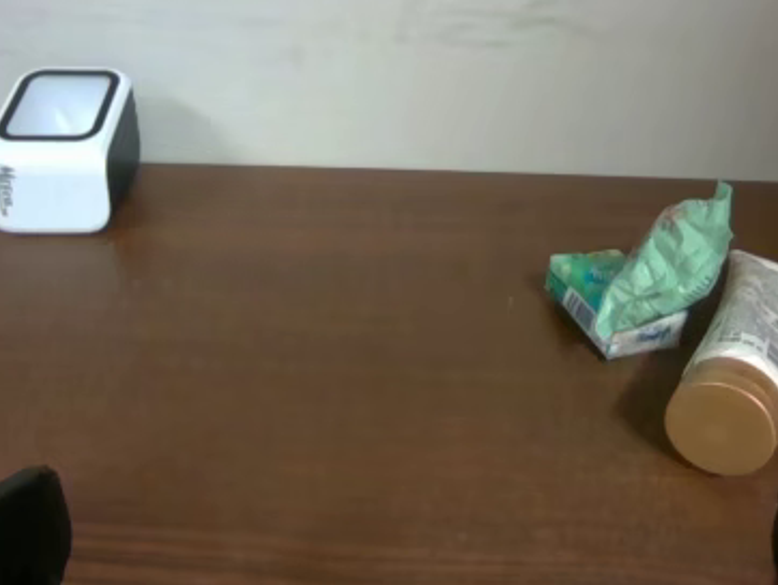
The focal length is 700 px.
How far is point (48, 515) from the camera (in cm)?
9.1
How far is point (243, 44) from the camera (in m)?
0.580
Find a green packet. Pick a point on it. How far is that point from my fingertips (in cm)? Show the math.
Where the fingertips would meet: at (409, 507), depth ~ 9.5 cm
Green packet: at (624, 293), depth ~ 37.6 cm
Forward = object depth - fingertip depth = 37.6 - 9.5 = 28.1 cm
Right of the fingertips ~ 11.5 cm
Down from the fingertips ~ -1.2 cm
Straight-line distance = sqrt(forward**2 + right**2 + down**2) = sqrt(28.1**2 + 11.5**2 + (-1.2)**2) = 30.4 cm
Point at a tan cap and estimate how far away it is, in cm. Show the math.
Location: (725, 414)
Edges: (701, 468), (751, 368)
Size in the image = sqrt((751 - 701)**2 + (468 - 368)**2) = 112 px
Physical size ~ 5.3 cm
Distance = focal length * physical size / size in the image = 700 * 5.3 / 112 = 33.1 cm
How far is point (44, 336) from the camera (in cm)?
40.2
